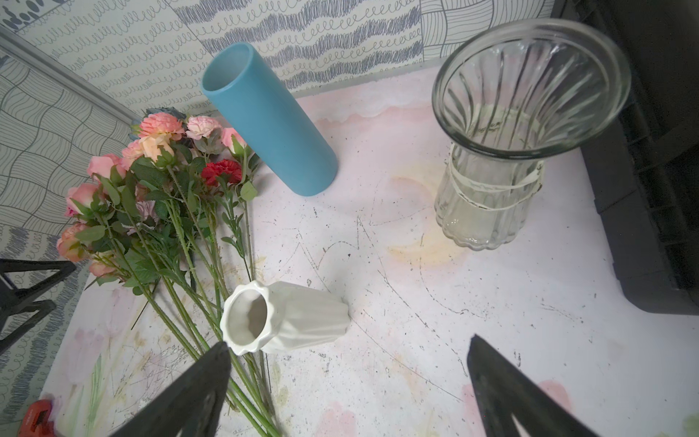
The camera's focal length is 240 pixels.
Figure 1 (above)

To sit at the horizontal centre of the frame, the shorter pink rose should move right.
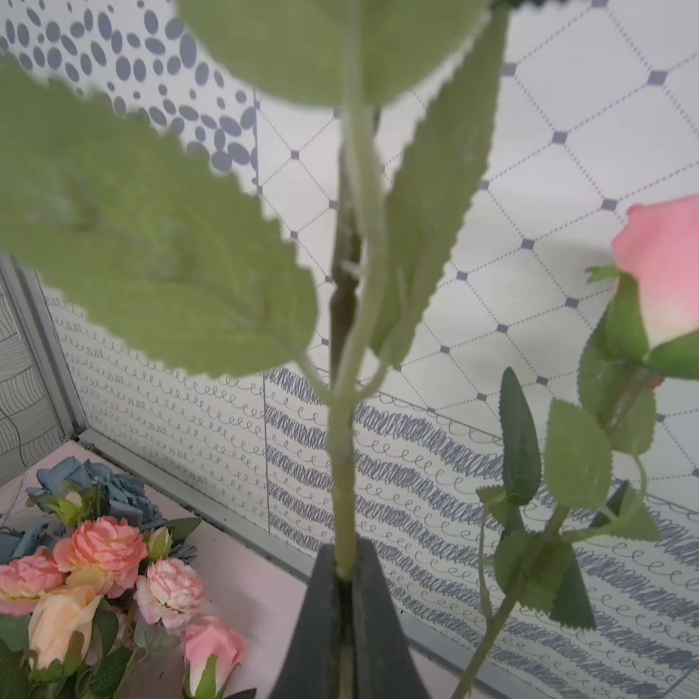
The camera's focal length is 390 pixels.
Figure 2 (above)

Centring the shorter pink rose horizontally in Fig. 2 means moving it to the right.
